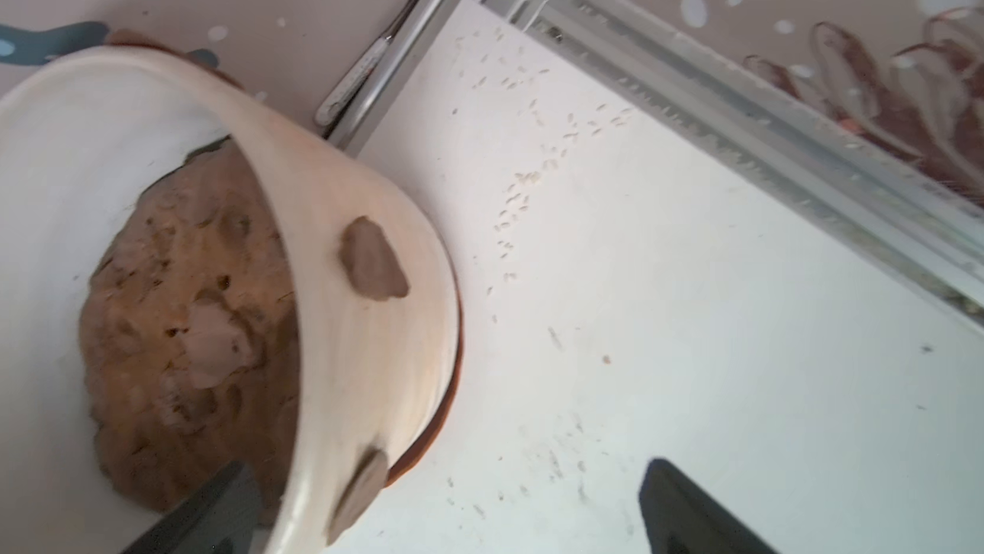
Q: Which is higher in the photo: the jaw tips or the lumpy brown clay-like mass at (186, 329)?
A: The lumpy brown clay-like mass at (186, 329).
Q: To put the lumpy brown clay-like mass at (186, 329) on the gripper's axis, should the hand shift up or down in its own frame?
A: Down.
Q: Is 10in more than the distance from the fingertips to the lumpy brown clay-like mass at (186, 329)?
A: Yes.
